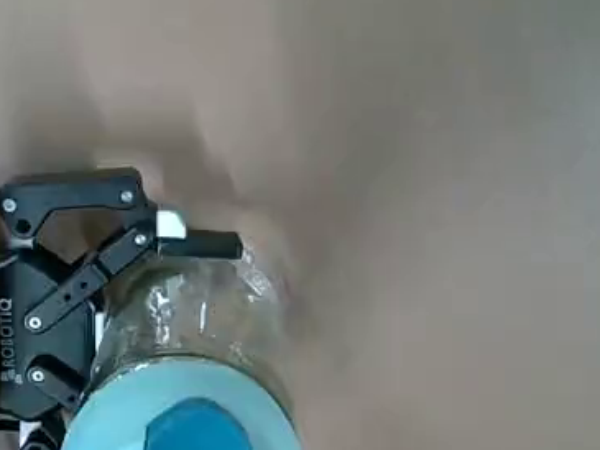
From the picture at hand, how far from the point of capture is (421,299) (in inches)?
13.11

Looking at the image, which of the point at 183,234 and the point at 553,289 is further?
the point at 553,289

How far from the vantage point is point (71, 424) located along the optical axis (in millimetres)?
140

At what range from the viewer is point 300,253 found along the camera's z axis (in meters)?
0.32

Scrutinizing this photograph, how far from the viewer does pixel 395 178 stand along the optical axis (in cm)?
32.2

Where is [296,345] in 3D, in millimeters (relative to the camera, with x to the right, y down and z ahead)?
(-2, 63, 329)

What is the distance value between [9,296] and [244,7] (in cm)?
16.7

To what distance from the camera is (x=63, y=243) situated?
30.5cm

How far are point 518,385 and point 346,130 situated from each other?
16.3 centimetres

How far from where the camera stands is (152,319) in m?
0.20

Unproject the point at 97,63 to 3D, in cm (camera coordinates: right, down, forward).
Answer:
(-9.5, -7.6, 29.7)

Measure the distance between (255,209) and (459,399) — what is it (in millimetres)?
150

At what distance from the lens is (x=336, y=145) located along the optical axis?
12.45 inches

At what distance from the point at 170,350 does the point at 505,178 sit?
0.22 metres

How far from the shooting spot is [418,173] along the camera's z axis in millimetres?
323

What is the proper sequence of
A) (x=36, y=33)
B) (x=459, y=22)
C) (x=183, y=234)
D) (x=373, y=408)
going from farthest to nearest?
(x=373, y=408), (x=459, y=22), (x=36, y=33), (x=183, y=234)

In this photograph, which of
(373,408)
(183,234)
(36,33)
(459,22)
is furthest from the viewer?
(373,408)

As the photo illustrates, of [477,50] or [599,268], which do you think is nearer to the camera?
[477,50]

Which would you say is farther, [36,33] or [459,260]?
[459,260]

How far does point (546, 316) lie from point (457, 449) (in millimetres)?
85

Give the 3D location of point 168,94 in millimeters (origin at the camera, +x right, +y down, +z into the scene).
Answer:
(-63, -61, 303)

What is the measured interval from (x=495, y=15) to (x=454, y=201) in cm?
8.6

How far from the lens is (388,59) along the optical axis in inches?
12.34
